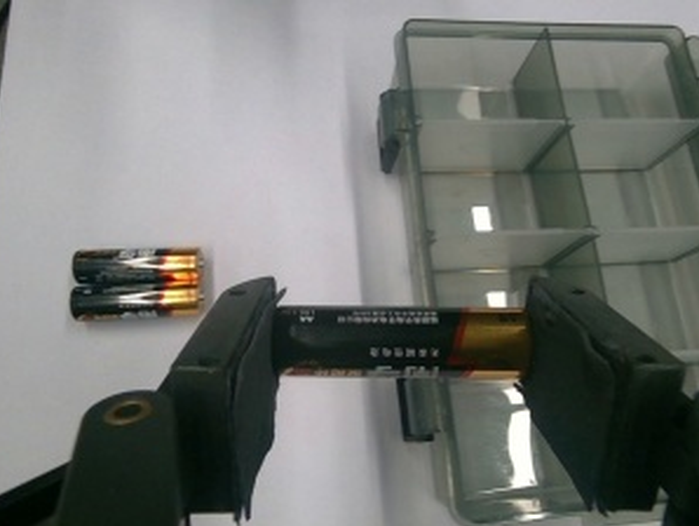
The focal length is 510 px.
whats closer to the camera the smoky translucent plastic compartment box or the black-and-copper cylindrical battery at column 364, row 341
The black-and-copper cylindrical battery.
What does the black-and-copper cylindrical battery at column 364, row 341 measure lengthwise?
Around 4.2 cm.
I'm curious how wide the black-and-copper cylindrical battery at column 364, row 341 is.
Around 1.1 cm.
